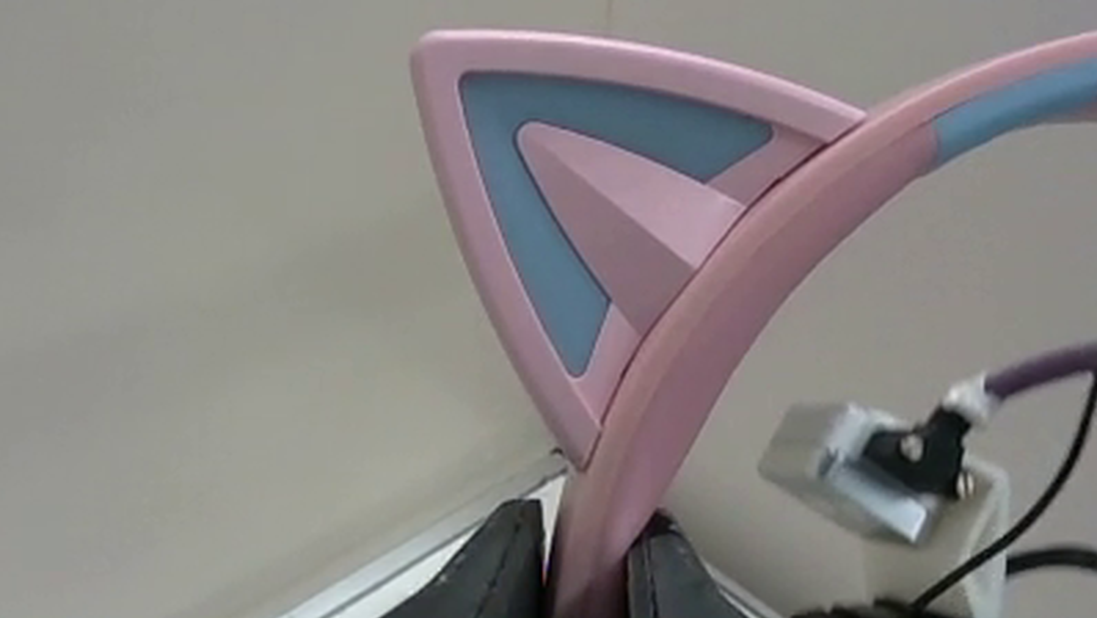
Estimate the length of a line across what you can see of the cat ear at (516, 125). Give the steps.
Actual span ≈ 4.1 cm
Edges: (418, 47), (695, 270)
Span in pixels = √((695 − 418)² + (270 − 47)²) = 356 px
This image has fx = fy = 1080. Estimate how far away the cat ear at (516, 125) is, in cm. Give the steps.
Distance = focal length × actual span / span in pixels = 1080 × 4.1 / 356 = 12.4 cm
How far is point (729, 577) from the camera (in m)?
0.940
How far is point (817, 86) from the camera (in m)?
0.711
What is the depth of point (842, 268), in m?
0.772
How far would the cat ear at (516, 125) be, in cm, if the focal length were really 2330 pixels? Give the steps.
Distance = focal length × actual span / span in pixels = 2330 × 4.1 / 356 = 26.8 cm
